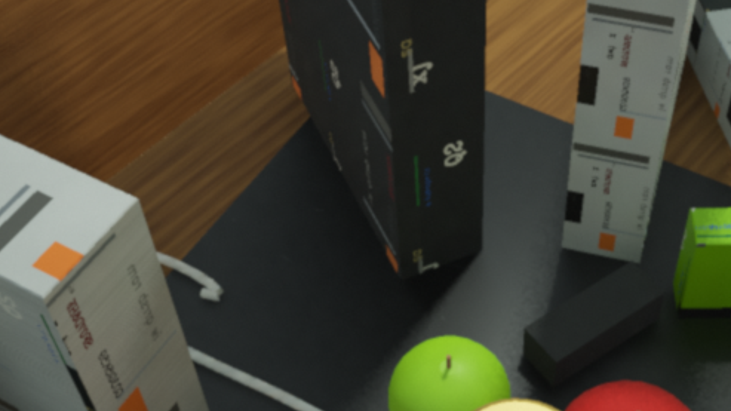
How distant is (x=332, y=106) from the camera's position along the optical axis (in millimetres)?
748

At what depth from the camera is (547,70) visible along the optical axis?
0.85 metres

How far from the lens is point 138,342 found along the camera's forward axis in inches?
22.58

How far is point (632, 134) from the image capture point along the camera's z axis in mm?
648

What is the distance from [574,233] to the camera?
72.7 centimetres

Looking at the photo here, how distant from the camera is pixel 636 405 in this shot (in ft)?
1.90

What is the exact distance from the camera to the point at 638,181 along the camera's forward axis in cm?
67.4

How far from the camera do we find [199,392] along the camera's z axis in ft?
2.12
